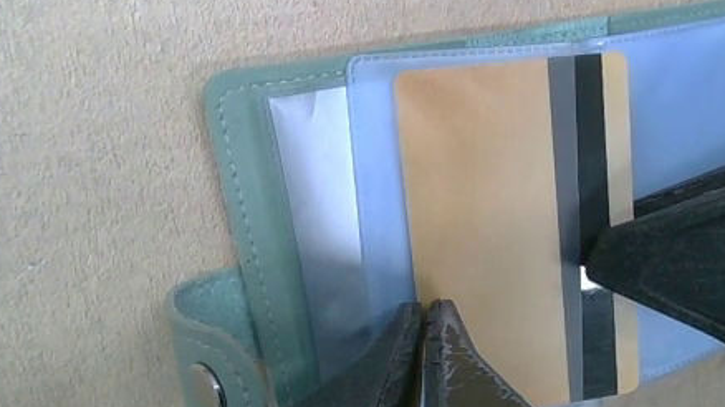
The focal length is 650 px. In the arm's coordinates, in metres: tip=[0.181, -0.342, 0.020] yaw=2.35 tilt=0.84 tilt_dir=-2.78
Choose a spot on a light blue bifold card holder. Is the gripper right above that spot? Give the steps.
Light blue bifold card holder: pixel (303, 131)
Going straight down, the gripper lands at: (413, 308)
Offset right in the picture ≈ -0.026 m
Offset up in the picture ≈ 0.042 m
Picture right, in the arm's axes = (cos(yaw), sin(yaw)) = (cos(2.35), sin(2.35)) = (-0.703, 0.711)
Picture up, in the arm's axes = (-sin(yaw), cos(yaw)) = (-0.711, -0.703)
Move = offset right × picture right + offset up × picture up = -0.026 × (-0.703, 0.711) + 0.042 × (-0.711, -0.703) = (-0.012, -0.048) m
New position = tip + move = (0.181, -0.342) + (-0.012, -0.048) = (0.169, -0.390) m
Distance to move = √((-0.012)² + (-0.048)²) = 0.049 m
Lined up (within 0.02 m)? 0.049 ≥ 0.02, so no
